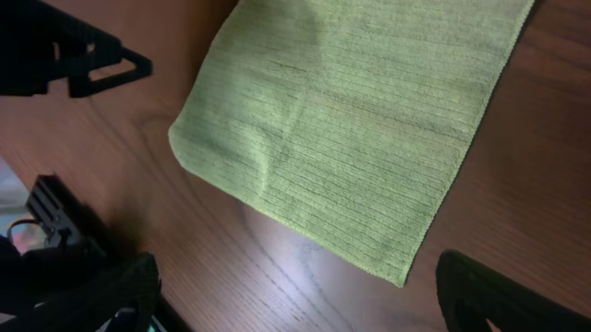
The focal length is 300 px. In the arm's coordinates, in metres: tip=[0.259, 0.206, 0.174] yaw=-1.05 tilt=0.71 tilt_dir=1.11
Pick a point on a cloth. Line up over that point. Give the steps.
Cloth: at (325, 125)
Going straight down, the gripper lands at: (385, 233)
Error right in the image ≈ -0.054 m
Error up in the image ≈ 0.101 m
Image right, in the arm's axes = (cos(yaw), sin(yaw)) = (cos(-1.05), sin(-1.05)) = (0.498, -0.867)
Image up, in the arm's axes = (-sin(yaw), cos(yaw)) = (0.867, 0.498)
Move = error right · image right + error up · image up = -0.054 · (0.498, -0.867) + 0.101 · (0.867, 0.498) = (0.061, 0.097) m
Goal = tip + move = (0.259, 0.206) + (0.061, 0.097) = (0.320, 0.303) m
Distance to move = √(0.061² + 0.097²) = 0.115 m
Already lined up (within 0.02 m)? 0.115 ≥ 0.02, so no
